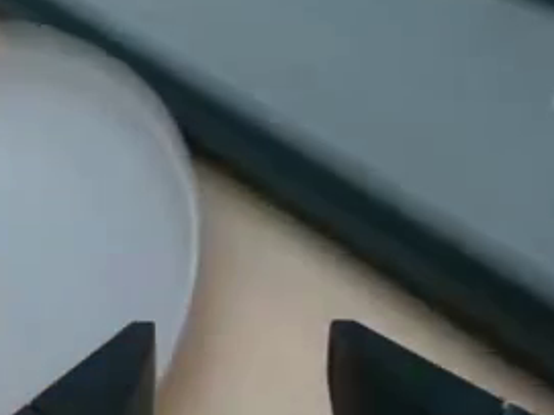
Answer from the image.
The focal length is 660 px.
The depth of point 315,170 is 21.7 cm.
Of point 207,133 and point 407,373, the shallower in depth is point 407,373.
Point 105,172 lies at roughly 23.8 cm from the camera.
